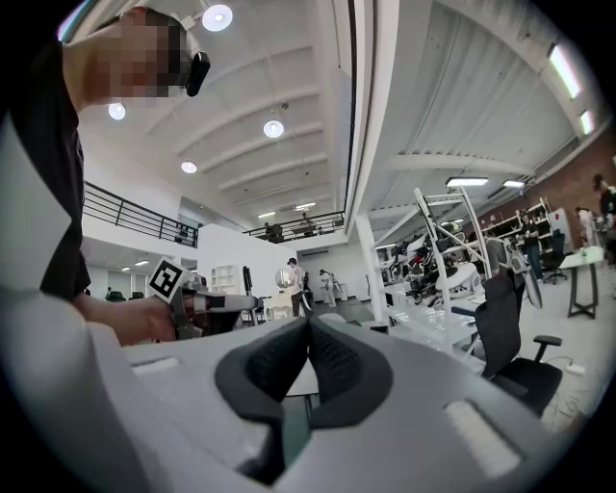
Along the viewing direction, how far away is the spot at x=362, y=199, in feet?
8

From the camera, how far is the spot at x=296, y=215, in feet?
27

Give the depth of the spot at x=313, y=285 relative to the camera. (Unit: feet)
19

